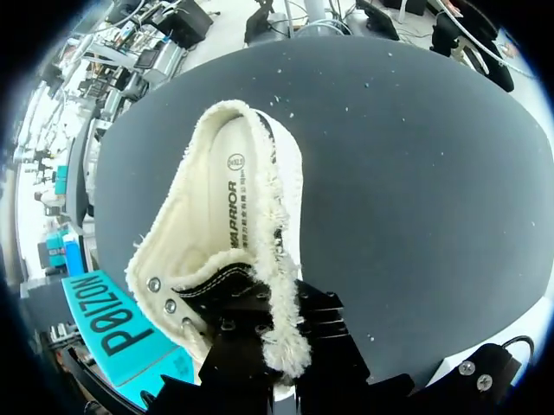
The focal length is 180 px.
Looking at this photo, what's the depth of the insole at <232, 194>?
From the lens, the insole at <232, 194> is about 11.4 cm away.

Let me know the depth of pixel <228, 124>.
Pixel <228, 124> appears at a camera distance of 11.2 cm.

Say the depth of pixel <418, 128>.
Pixel <418, 128> appears at a camera distance of 11.5 cm.

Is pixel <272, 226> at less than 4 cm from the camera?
Nope

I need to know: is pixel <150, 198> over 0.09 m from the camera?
Yep

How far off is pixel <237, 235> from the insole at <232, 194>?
Between the insole at <232, 194> and pixel <237, 235>, the distance is 2.6 cm.

